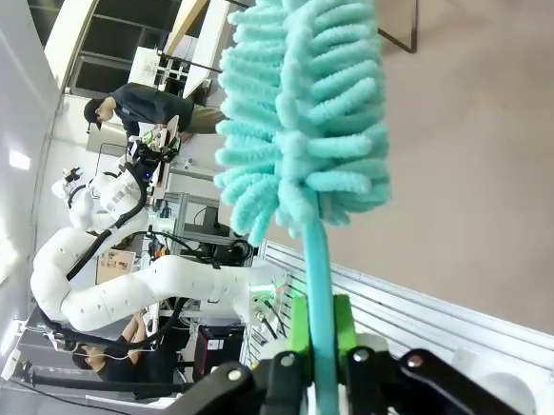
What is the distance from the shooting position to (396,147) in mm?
538

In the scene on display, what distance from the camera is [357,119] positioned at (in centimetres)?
12.8

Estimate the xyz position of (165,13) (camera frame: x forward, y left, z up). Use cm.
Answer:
(609.7, 227.2, 398.7)

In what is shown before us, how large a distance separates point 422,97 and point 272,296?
0.705 metres

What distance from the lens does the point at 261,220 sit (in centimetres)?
14.6

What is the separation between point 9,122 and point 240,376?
461.9cm

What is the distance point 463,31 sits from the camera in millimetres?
431

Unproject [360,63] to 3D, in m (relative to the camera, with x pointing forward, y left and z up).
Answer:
(0.127, -0.033, 0.057)

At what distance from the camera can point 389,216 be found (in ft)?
1.732

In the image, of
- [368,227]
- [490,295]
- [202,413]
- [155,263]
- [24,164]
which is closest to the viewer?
[202,413]

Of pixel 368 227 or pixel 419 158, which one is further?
pixel 368 227

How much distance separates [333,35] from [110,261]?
374.3 cm

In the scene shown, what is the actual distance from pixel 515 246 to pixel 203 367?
2.175 meters

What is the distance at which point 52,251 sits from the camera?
2.654 ft

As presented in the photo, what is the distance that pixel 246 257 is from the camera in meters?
2.661

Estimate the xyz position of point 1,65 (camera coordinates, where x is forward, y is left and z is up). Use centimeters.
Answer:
(247.3, 276.7, 147.8)

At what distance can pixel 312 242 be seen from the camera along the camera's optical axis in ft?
0.437

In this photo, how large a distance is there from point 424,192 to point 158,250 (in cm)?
254.2

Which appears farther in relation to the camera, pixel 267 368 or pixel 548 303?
pixel 548 303

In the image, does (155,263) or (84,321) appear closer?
(84,321)

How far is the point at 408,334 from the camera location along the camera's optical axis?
0.522 metres

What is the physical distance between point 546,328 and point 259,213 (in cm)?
35.2

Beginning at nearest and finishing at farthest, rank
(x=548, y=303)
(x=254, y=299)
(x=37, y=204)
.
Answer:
(x=548, y=303) → (x=254, y=299) → (x=37, y=204)
